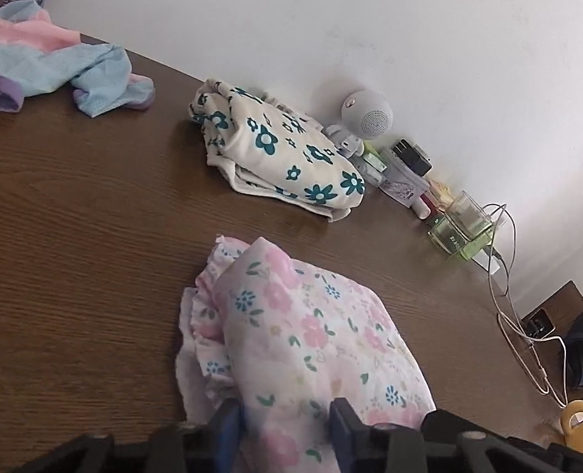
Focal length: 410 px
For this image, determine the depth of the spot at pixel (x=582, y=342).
41.1 in
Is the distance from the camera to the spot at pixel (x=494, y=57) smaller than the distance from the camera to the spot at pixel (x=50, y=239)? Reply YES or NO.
NO
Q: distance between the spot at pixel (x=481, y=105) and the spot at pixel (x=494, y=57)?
4.5 in
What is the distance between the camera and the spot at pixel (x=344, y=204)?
16.7 in
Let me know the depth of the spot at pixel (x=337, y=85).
25.3 in
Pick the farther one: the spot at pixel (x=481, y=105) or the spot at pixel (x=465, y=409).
the spot at pixel (x=481, y=105)
